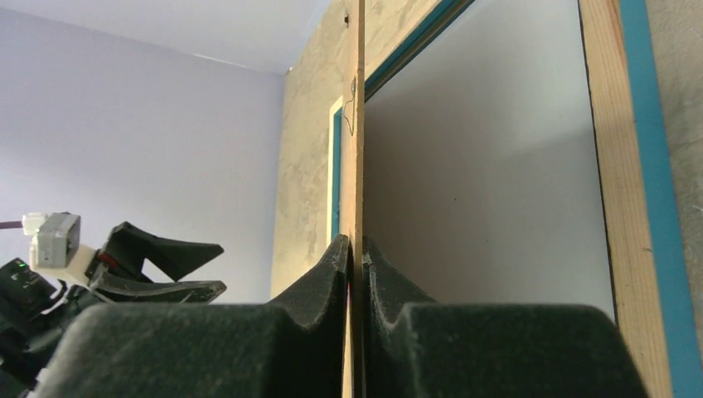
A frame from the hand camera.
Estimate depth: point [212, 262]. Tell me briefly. The scene depth at point [212, 262] is 79.8 centimetres.
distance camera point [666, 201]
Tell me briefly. The image puts point [666, 201] at a depth of 13.4 centimetres.
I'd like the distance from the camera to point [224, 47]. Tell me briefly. The image puts point [224, 47] at a depth of 77.8 centimetres.
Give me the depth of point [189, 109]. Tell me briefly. Measured from the camera, point [189, 109] is 80.7 centimetres away.
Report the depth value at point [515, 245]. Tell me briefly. The range from the camera to point [515, 245] is 19.8 centimetres.
